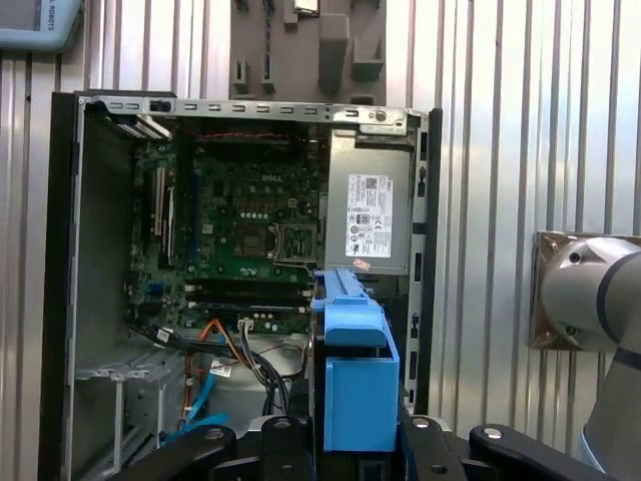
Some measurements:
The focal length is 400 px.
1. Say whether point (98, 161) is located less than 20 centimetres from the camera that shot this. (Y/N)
N
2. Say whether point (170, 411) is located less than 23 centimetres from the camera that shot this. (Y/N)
N
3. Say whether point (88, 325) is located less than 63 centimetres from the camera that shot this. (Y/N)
Y
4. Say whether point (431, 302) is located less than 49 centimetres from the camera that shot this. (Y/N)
Y
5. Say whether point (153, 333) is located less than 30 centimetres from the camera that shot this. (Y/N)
N
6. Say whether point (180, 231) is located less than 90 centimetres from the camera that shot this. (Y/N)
Y
